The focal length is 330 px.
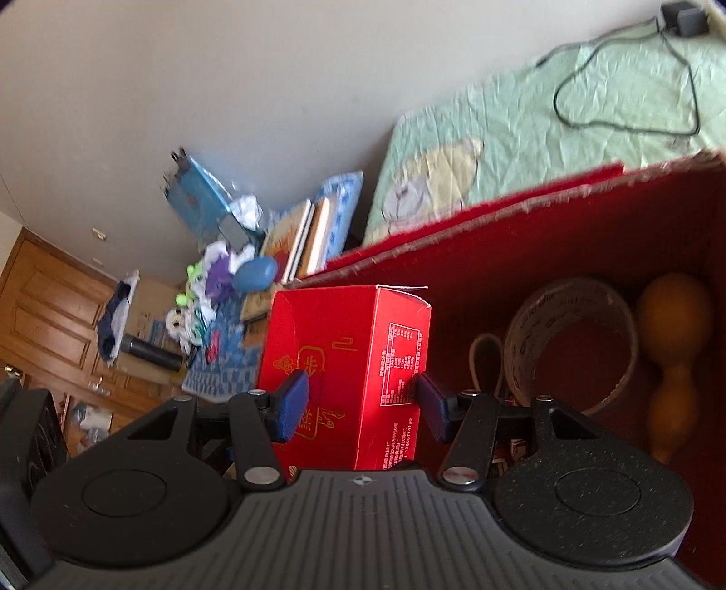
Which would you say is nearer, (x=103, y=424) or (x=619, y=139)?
(x=619, y=139)

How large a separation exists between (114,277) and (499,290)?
2.058 metres

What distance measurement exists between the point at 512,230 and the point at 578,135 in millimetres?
206

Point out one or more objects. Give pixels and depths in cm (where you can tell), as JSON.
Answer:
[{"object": "gourd", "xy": [671, 353]}, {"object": "tape roll", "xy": [526, 345], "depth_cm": 18.1}, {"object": "open red-lined carton", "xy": [545, 236], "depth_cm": 13.2}, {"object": "wooden door", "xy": [54, 308]}]

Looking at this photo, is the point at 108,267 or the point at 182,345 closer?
the point at 182,345

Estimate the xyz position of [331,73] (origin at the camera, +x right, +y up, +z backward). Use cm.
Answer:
(-4.7, 31.7, -41.5)

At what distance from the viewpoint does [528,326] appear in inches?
6.90

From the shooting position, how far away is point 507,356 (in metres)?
0.164

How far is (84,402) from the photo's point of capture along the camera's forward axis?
4.739 feet

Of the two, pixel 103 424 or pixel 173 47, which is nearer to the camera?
pixel 173 47

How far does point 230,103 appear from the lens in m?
0.484

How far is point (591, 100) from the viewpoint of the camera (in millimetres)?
239

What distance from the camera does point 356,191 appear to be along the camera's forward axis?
1.683ft

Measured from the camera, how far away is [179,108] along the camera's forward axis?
0.497m

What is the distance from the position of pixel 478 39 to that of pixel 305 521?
476 mm

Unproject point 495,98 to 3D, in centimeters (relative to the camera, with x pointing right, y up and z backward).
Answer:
(16.0, 23.7, -34.2)

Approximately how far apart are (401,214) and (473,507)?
34.6cm

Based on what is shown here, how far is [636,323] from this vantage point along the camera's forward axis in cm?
13.1
